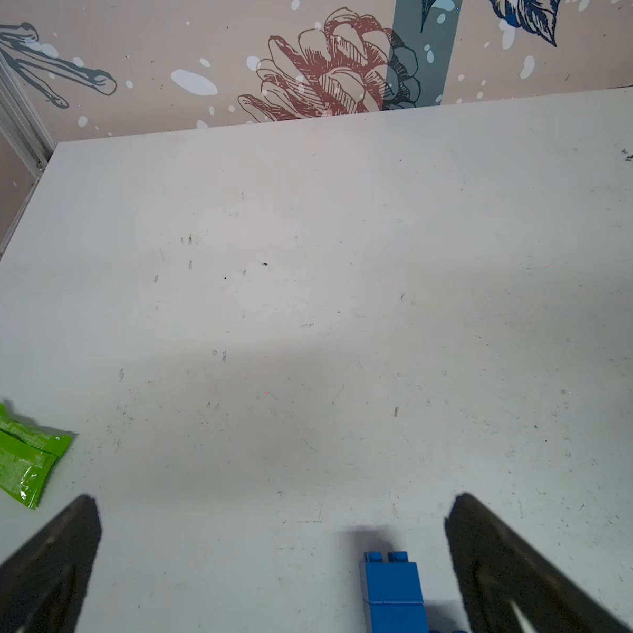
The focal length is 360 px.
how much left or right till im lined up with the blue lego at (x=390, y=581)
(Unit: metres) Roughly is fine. Roughly 0.07 m right.
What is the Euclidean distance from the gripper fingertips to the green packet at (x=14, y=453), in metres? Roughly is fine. 0.29 m, roughly.
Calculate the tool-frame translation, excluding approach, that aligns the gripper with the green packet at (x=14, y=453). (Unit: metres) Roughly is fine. Go 0.21 m left and 0.14 m down.
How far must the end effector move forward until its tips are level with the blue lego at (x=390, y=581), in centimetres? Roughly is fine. 6 cm.
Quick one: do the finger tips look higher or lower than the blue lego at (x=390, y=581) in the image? In the image, the finger tips appear higher than the blue lego at (x=390, y=581).
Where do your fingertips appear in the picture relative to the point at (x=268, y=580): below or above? The fingertips appear above the point at (x=268, y=580) in the picture.
